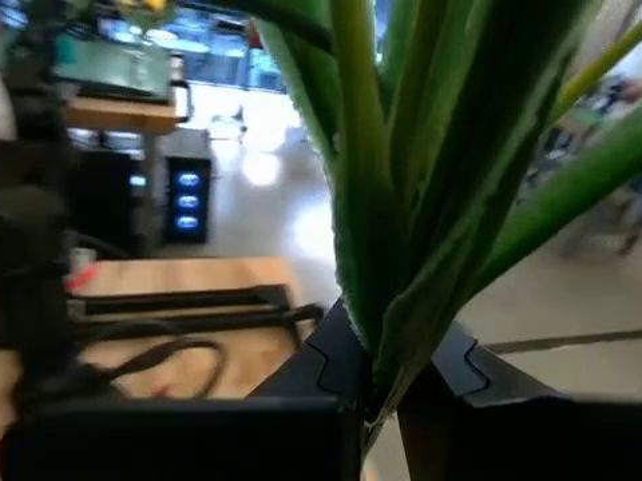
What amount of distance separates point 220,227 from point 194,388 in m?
2.084

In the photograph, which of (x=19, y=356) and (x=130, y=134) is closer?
(x=19, y=356)

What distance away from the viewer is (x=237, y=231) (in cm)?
258.1

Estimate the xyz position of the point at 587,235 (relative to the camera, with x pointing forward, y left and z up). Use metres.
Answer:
(2.960, -1.878, 0.034)

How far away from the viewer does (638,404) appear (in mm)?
34

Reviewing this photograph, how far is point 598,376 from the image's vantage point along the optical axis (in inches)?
78.39

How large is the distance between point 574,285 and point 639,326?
1.382 ft

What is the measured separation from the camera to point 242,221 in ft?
8.879

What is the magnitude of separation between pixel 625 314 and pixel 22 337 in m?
2.998

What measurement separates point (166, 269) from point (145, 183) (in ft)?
2.980

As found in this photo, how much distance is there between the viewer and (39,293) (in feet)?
1.030

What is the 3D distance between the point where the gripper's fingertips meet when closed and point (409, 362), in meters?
0.031

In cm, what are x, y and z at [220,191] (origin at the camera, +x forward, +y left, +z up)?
(299.2, 68.0, 33.2)

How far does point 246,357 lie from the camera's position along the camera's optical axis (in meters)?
0.612

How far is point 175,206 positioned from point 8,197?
196.0 cm

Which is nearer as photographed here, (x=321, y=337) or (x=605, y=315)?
(x=321, y=337)

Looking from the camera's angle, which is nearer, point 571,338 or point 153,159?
point 153,159

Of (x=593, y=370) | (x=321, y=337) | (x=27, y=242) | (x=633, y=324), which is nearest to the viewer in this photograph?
(x=321, y=337)

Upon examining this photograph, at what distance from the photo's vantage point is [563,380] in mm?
1938

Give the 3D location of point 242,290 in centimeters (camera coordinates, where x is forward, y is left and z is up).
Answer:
(71.4, 12.6, -8.1)

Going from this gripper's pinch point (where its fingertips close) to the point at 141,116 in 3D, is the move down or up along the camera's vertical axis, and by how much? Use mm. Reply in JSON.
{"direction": "up", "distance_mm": 419}

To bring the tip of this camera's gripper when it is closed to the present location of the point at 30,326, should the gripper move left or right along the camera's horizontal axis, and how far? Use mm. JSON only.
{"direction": "left", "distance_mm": 222}

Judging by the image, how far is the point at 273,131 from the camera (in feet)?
13.913

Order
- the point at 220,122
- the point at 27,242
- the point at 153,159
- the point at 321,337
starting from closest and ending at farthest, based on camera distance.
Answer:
the point at 321,337, the point at 27,242, the point at 153,159, the point at 220,122

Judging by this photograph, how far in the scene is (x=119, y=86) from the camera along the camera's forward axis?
5.080 ft

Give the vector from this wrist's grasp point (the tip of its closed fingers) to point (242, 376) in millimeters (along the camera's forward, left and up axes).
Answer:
(474, 119, -162)

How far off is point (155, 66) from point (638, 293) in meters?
3.112
